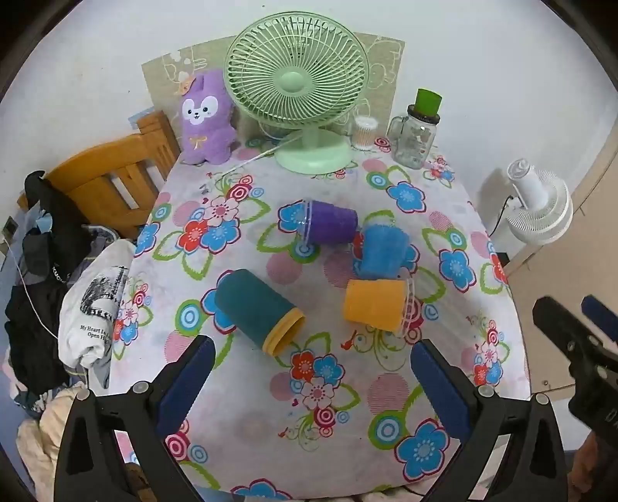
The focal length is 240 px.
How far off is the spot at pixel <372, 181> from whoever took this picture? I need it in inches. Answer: 17.8 in or so.
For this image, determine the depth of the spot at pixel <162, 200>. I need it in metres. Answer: Depth: 0.432 m.
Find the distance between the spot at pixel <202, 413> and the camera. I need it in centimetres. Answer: I'd say 24.9 cm.
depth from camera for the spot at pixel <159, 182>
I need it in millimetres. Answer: Somewhere near 605 mm.
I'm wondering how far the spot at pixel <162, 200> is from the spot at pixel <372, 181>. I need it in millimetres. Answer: About 455 mm apart.
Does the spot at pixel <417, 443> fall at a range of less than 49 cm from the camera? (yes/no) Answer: yes
